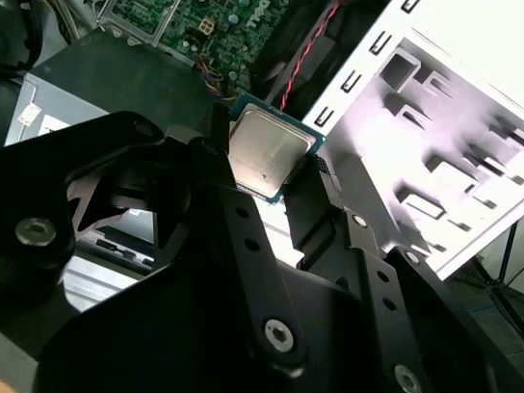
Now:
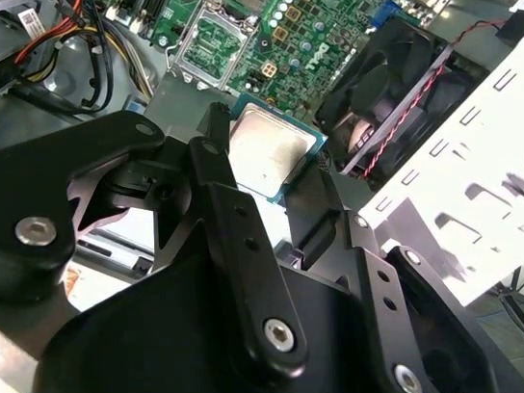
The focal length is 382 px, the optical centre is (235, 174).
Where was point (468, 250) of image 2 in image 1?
[433, 227]
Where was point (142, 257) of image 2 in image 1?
hidden
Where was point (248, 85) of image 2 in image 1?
[185, 43]
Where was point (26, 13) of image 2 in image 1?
out of view
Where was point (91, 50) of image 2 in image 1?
[21, 6]
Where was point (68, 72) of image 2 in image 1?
[0, 32]
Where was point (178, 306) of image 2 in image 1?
on the gripper
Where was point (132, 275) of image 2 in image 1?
hidden
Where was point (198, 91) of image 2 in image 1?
[130, 47]
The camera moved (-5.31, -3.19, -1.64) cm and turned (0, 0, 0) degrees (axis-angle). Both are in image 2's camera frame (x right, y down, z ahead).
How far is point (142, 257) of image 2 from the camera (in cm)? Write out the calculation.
Same point in image 1: hidden, so can't triangulate
Estimated depth ≈ 26.0 cm
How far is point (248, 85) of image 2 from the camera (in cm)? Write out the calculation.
Same point in image 1: (185, 43)
Lens distortion: small
Corrected for the turn = (185, 43) rotated by (0, 0, 0) degrees = (185, 43)
Shift in x = 185 − 248 = -63 px
Pixels from centre = 185 − 235 = -50 px
Depth = (focal length × move right − pixels from centre × move ahead) ÷ shift = (382 × (-5.31) − (-50) × (-1.64)) ÷ (-63) = (-2028.42 − 82) ÷ (-63) = -2110.42 ÷ (-63) = 33.5 cm
